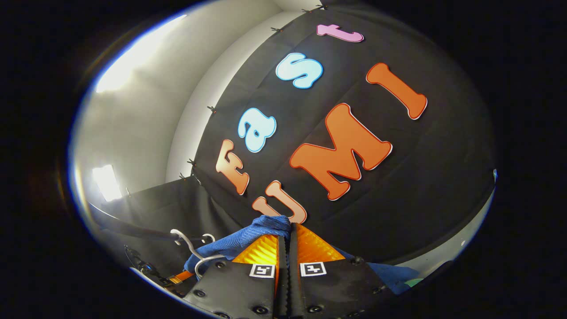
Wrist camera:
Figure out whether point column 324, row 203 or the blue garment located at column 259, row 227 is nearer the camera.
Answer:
The blue garment located at column 259, row 227.
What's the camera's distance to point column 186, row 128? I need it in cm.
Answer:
109.6 cm.
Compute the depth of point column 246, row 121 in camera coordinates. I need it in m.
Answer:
0.783 m.
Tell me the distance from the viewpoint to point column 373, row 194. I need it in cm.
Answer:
54.2 cm.
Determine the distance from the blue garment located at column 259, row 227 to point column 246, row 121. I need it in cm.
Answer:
77.3 cm.
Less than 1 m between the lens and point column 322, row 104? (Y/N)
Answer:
Y.
